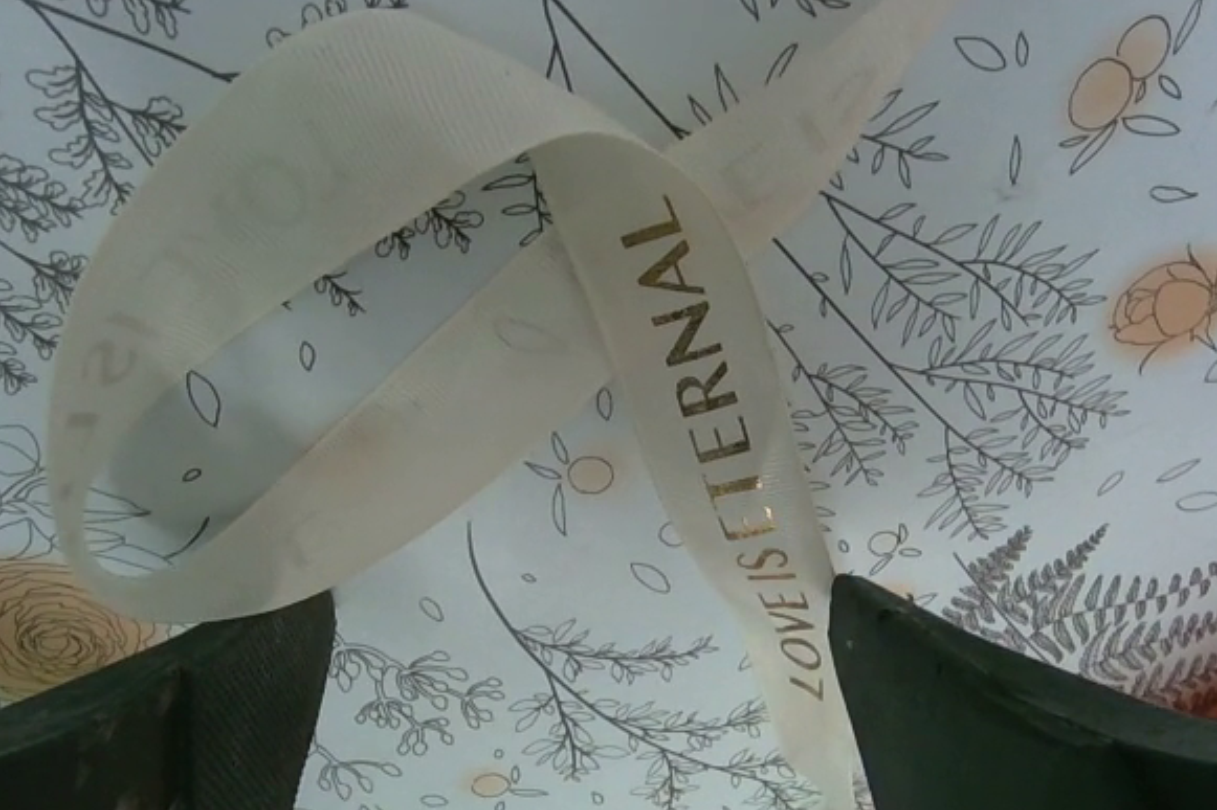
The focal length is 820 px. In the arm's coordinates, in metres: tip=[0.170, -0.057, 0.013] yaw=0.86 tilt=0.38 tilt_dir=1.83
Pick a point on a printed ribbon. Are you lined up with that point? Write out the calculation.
Printed ribbon: pixel (375, 111)
Where the gripper would land: (566, 557)
Gap right in the image ≈ -0.025 m
Gap up in the image ≈ 0.081 m
Image right, in the arm's axes = (cos(yaw), sin(yaw)) = (cos(0.86), sin(0.86)) = (0.652, 0.758)
Image up, in the arm's axes = (-sin(yaw), cos(yaw)) = (-0.758, 0.652)
Move = gap right × image right + gap up × image up = -0.025 × (0.652, 0.758) + 0.081 × (-0.758, 0.652) = (-0.078, 0.034) m
New position = tip + move = (0.170, -0.057) + (-0.078, 0.034) = (0.092, -0.023) m
Length of the move = √((-0.078)² + 0.034²) = 0.085 m
Lined up (within 0.02 m)? 0.085 ≥ 0.02, so no
